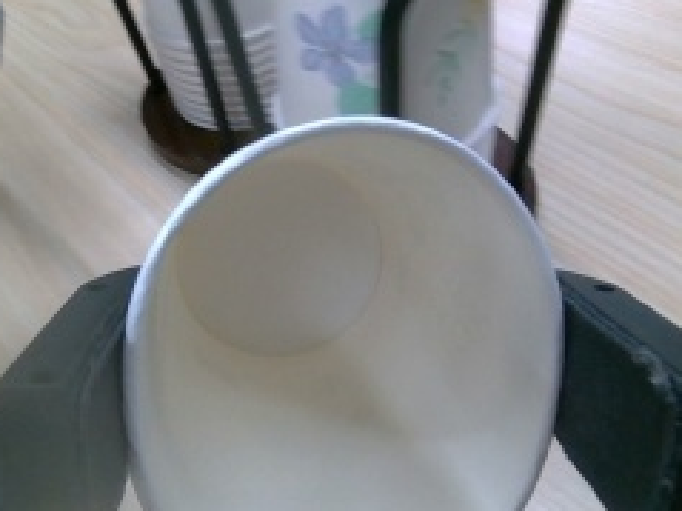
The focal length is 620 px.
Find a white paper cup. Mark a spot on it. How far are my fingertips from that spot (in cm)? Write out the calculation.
Where the fingertips would meet: pixel (336, 306), depth ≈ 11.2 cm
White paper cup: pixel (343, 326), depth ≈ 14.7 cm
Forward = object depth − fingertip depth = 14.7 − 11.2 = 3.5 cm
Right of the fingertips ≈ 0.5 cm
Down from the fingertips ≈ 0.7 cm
Distance = √(forward² + right² + down²) = √(3.5² + 0.5² + 0.7²) = 3.6 cm
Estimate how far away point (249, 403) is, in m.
0.121
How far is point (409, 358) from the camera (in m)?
0.123
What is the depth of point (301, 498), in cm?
9.7
